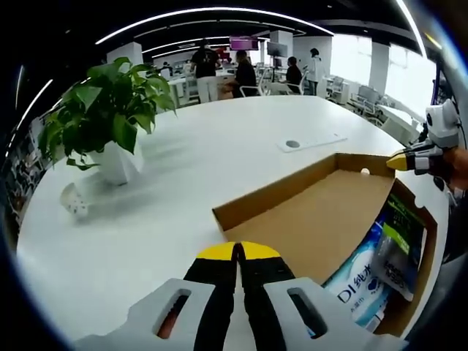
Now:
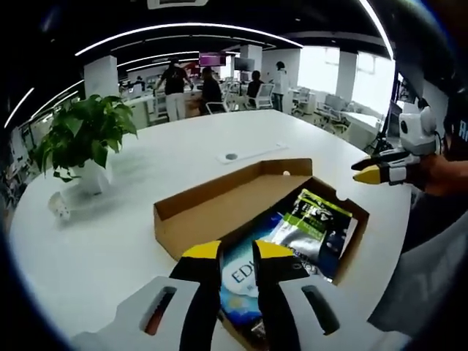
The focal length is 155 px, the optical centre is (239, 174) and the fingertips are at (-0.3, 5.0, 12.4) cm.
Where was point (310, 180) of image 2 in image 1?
[395, 184]
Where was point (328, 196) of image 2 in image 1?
[408, 202]
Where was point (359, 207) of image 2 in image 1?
[431, 216]
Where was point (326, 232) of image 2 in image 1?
[410, 243]
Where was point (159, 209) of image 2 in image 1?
[221, 216]
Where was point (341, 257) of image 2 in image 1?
[418, 271]
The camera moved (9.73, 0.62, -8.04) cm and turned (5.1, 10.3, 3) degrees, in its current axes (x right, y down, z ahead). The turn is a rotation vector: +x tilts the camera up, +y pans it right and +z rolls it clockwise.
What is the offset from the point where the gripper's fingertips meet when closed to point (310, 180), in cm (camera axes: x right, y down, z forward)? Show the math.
Match in image 1: (395, 184)
Lens distortion: too large to triangulate
Depth by eye ≈ 29.8 cm
Right of the camera ≈ 14.6 cm
Down from the camera ≈ 1.3 cm
Offset = (right, down, depth) − fingertips = (14.6, 1.3, 29.8) − (-0.3, 5.0, 12.4) = (14.9, -3.7, 17.4) cm
Between the fingers? no
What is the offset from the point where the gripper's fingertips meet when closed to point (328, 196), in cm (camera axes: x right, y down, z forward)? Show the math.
Match in image 1: (408, 202)
Lens distortion: too large to triangulate
Depth by eye ≈ 27.4 cm
Right of the camera ≈ 17.9 cm
Down from the camera ≈ 4.4 cm
Offset = (right, down, depth) − fingertips = (17.9, 4.4, 27.4) − (-0.3, 5.0, 12.4) = (18.2, -0.6, 15.0) cm
Between the fingers? no
